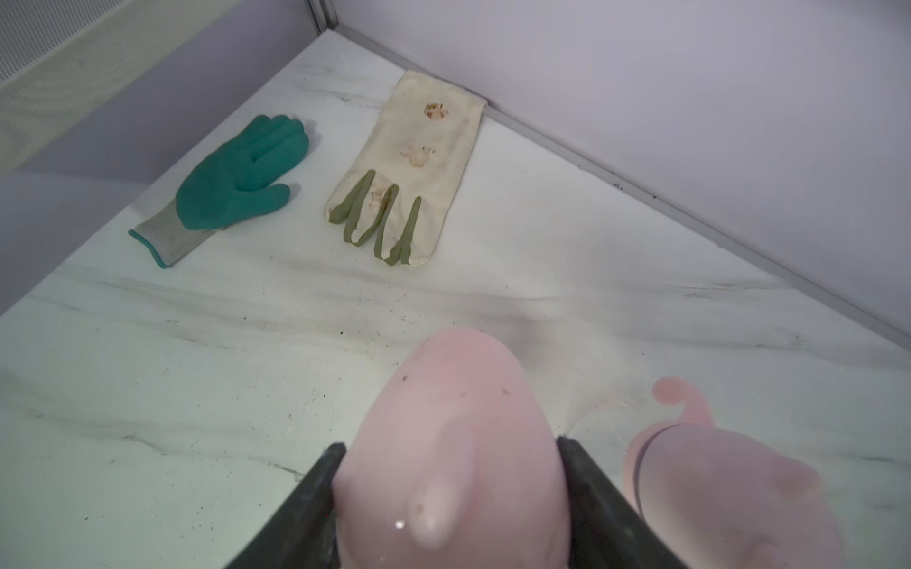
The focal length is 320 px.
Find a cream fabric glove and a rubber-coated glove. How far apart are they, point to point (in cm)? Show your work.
Cream fabric glove: at (414, 168), depth ≈ 39.7 cm
Rubber-coated glove: at (242, 182), depth ≈ 38.8 cm
Offset across the image ≈ 20.9 cm
Depth offset = 39.7 - 38.8 = 0.9 cm
Straight-line distance = √(offset across the image² + depth offset²) = √(20.9² + 0.9²) = 20.9 cm
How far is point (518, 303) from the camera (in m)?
0.346
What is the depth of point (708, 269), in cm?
35.4
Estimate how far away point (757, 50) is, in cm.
25.3
